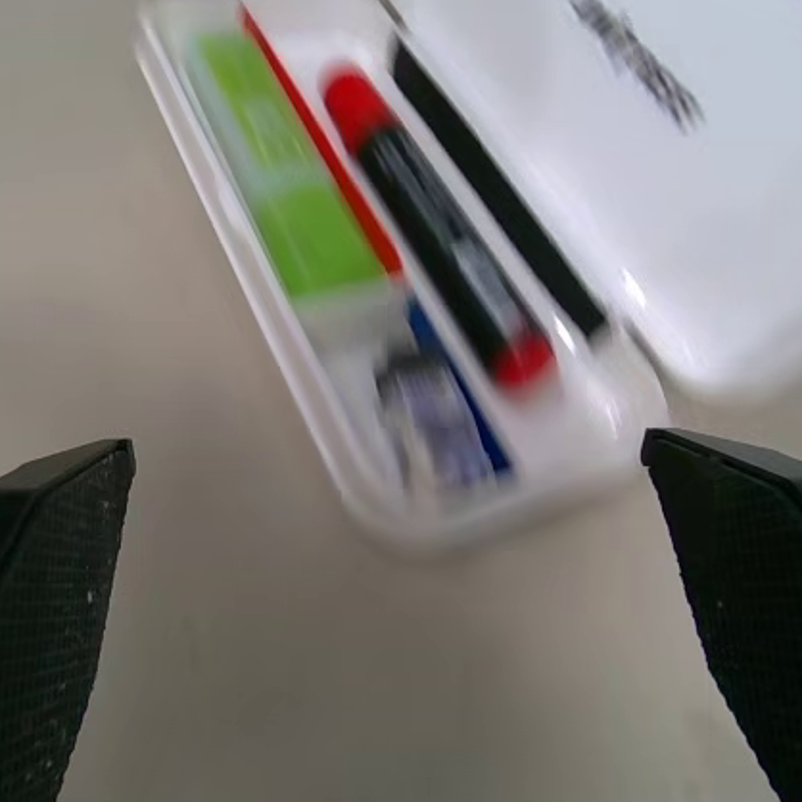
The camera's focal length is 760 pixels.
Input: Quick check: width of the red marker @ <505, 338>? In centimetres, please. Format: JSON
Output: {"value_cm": 1.8}
